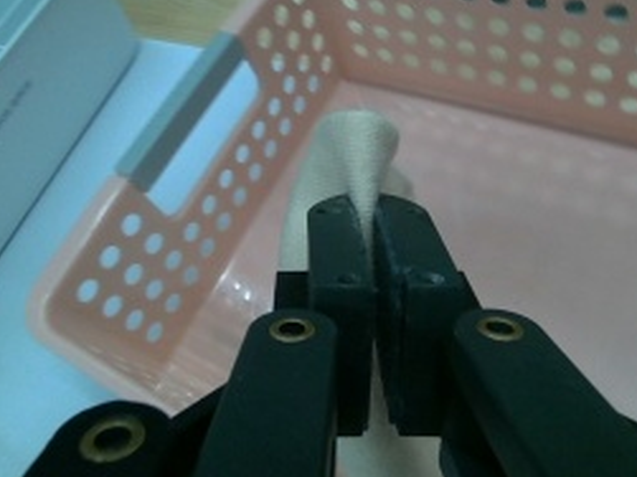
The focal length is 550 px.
Of the pink perforated basket at 595,49 and point 409,128, the one farther from the camera is point 409,128.
A straight line from the pink perforated basket at 595,49 to point 409,128 would be 94 millimeters long.
Of point 1,300 and point 470,69, the one farther from the camera is point 1,300.
